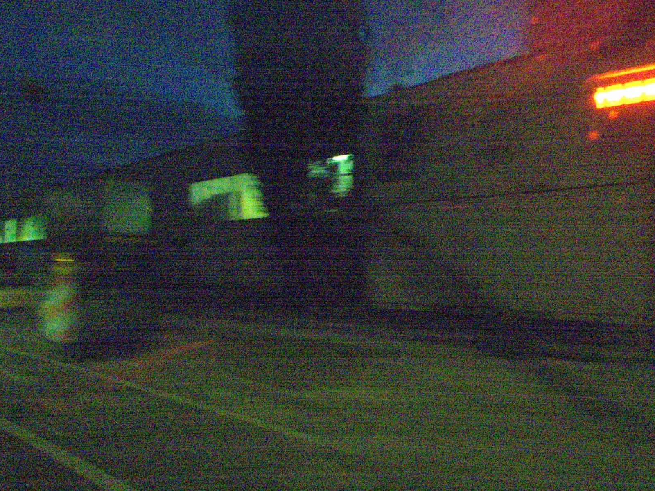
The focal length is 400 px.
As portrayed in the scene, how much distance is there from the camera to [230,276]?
21.2 meters

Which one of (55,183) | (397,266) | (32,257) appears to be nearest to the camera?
(397,266)

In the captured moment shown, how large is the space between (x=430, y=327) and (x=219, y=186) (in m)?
16.5

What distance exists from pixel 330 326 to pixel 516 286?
13.7 feet

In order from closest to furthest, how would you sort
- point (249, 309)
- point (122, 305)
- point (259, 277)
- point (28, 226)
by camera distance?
point (122, 305)
point (249, 309)
point (259, 277)
point (28, 226)

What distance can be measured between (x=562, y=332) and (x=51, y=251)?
25.4m

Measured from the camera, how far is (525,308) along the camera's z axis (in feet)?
27.7

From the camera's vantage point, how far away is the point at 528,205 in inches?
334

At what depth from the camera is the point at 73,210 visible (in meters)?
21.8

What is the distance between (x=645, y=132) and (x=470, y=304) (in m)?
6.37

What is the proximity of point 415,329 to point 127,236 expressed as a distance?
17730 millimetres

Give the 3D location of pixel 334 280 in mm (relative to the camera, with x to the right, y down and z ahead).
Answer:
(318, 1443, 17267)

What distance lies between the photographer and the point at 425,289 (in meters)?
9.74

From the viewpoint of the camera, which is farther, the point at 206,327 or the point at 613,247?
the point at 206,327

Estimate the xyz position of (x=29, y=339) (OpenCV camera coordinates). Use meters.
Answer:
(-5.93, 1.81, 8.13)

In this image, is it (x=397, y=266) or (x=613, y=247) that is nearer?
(x=613, y=247)

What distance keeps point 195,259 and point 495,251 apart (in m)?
18.2

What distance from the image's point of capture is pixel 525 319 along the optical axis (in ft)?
27.8

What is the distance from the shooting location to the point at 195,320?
10.1m

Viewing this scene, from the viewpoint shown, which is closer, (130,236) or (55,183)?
(130,236)

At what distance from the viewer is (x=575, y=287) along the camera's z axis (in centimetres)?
794

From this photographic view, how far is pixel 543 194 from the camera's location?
8.88 meters

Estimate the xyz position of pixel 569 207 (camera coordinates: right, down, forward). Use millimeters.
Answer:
(4896, -742, 8036)
